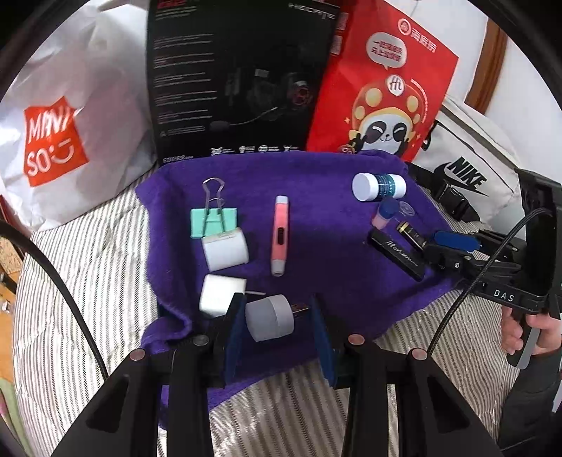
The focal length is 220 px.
Prompt: does the camera sit more than 80mm from the green binder clip at (213, 221)
Answer yes or no.
Response: yes

Prompt: How far is it from the spot at (230, 190) over to the spot at (333, 182)? A rough figure will do.
Response: My estimate is 133mm.

Prompt: How far is the grey USB plug at (268, 318) from where the picture was taken? A rough figure will do.
Response: Roughly 106mm.

Prompt: From the viewpoint of this shot, is the pink pen at (281, 233) under 400mm away? Answer yes or no.
Response: yes

Prompt: Depth reading at the red panda bag at (383, 80)? A rough figure will do.
Response: The depth is 200mm.

